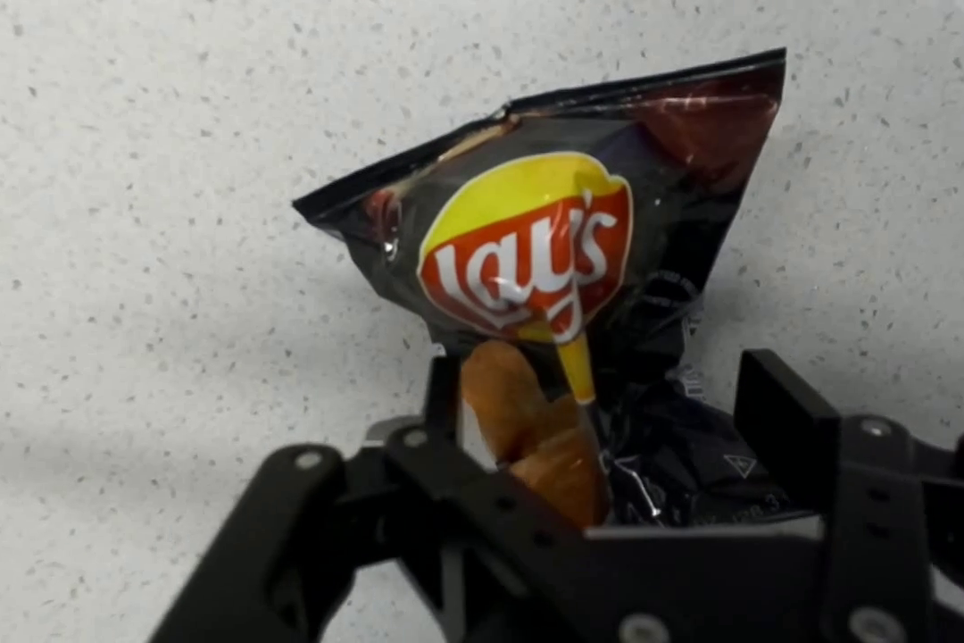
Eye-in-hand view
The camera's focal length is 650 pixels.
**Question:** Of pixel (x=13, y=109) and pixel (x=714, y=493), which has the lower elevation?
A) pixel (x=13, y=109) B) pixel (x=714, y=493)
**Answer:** A

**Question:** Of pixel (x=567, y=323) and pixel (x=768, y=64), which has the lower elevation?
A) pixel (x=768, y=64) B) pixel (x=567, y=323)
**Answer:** A

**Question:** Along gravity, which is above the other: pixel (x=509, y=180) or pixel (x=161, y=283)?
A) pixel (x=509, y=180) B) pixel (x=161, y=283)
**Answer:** A

